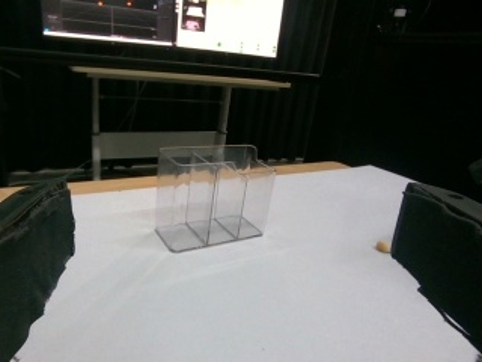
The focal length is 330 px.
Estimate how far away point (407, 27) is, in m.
1.368
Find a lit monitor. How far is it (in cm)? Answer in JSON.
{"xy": [160, 23], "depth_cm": 162.4}
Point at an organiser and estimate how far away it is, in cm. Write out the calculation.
Pixel: (214, 198)
Edges: (157, 198), (270, 198)
Span in the image = 270 - 157 = 113 px
Physical span ≈ 13.3 cm
Depth = focal length * physical span / span in the image = 330 * 13.3 / 113 = 38.8 cm
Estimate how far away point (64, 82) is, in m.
1.984
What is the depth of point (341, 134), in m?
1.600
